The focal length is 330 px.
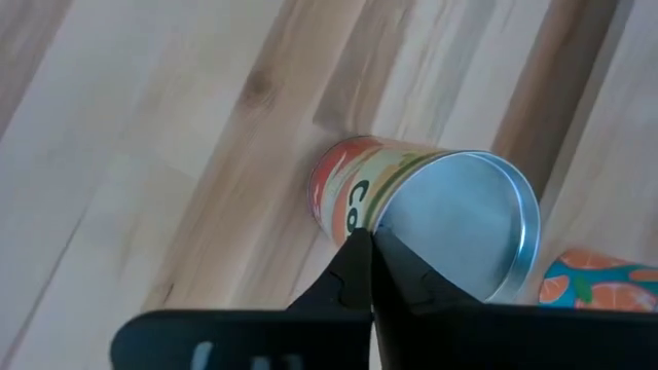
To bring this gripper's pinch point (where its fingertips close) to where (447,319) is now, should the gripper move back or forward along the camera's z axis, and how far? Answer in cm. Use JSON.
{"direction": "back", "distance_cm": 6.3}

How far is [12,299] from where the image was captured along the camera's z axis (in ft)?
0.533

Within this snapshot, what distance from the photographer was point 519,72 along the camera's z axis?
26.7cm

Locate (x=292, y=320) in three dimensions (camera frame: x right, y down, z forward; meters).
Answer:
(-0.004, 0.014, 0.035)

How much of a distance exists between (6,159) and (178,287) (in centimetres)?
10.2

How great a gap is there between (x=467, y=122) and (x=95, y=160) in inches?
9.52

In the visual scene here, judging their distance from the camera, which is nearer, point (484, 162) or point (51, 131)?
point (484, 162)

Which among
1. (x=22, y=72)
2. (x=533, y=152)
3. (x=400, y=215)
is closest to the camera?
(x=400, y=215)

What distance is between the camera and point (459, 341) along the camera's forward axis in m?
0.043

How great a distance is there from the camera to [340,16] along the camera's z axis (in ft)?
0.689

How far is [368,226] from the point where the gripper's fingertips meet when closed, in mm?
6

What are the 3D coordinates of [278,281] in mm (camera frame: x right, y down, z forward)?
(-34, 59, 210)

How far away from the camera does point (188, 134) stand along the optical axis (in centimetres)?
18.4

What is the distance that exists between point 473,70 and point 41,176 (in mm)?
277

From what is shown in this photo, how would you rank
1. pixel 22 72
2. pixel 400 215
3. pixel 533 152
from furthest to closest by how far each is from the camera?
pixel 533 152 → pixel 22 72 → pixel 400 215

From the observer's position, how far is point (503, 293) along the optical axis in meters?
0.130

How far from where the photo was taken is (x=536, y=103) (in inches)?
10.88

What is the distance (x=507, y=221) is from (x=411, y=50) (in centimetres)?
14.8

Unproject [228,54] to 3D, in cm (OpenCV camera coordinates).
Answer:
(-5.9, -7.5, 18.8)

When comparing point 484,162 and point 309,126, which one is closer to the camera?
point 484,162

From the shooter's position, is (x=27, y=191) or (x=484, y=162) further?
(x=27, y=191)

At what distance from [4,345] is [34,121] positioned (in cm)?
11.1

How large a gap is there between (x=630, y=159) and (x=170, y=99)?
329 millimetres

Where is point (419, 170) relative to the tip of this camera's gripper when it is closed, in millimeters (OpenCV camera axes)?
(19, -24, 3)

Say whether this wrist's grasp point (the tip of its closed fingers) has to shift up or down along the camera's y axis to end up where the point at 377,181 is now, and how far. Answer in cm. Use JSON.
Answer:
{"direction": "up", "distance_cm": 2.0}

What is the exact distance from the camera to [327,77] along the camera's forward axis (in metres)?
0.210

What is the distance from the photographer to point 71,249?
0.555 feet
